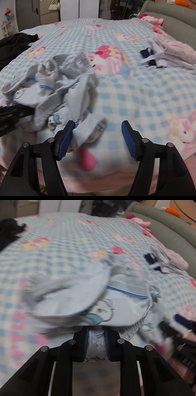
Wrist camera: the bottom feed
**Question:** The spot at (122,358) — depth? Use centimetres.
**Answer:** It's roughly 6.0 cm from the lens.

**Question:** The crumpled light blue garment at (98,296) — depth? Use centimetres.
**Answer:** It's roughly 9.8 cm from the lens.

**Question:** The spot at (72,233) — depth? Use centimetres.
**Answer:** It's roughly 34.6 cm from the lens.

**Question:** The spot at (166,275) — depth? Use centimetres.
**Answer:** It's roughly 30.3 cm from the lens.

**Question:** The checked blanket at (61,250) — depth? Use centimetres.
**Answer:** It's roughly 23.2 cm from the lens.

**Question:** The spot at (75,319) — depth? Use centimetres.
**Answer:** It's roughly 9.4 cm from the lens.

